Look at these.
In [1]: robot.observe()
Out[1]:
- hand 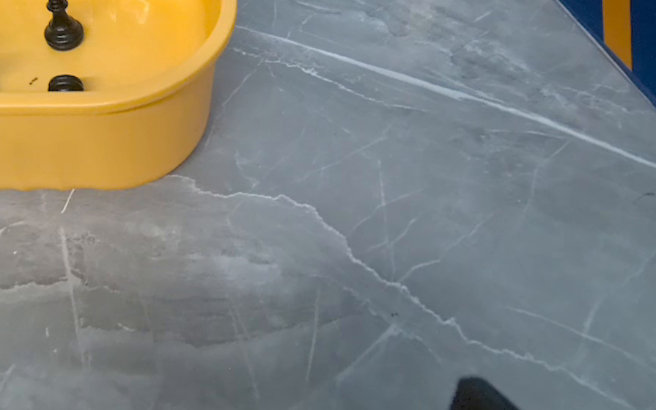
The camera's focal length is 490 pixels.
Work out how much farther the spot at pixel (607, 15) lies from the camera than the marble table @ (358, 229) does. about 166 millimetres
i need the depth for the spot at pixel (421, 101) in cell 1 about 253 millimetres
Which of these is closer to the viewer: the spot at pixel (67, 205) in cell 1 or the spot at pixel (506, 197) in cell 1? the spot at pixel (67, 205) in cell 1
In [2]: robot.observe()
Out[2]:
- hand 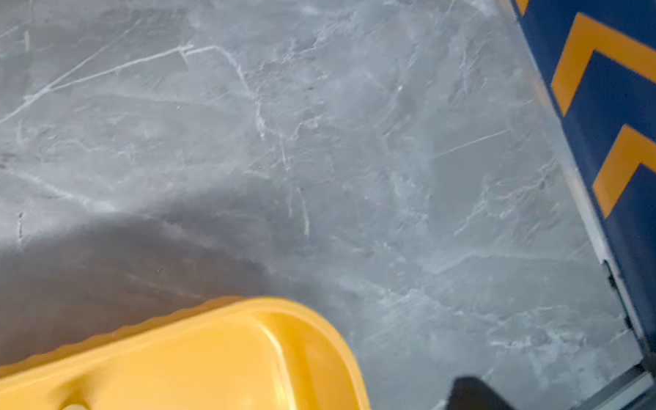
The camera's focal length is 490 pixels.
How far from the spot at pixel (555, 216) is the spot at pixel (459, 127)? about 90 millimetres
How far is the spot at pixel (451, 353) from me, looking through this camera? about 352 millimetres
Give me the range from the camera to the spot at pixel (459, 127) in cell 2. about 355 millimetres
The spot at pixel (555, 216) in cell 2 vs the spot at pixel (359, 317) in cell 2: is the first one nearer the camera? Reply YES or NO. NO
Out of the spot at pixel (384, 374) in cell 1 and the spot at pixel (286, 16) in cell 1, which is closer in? the spot at pixel (384, 374) in cell 1
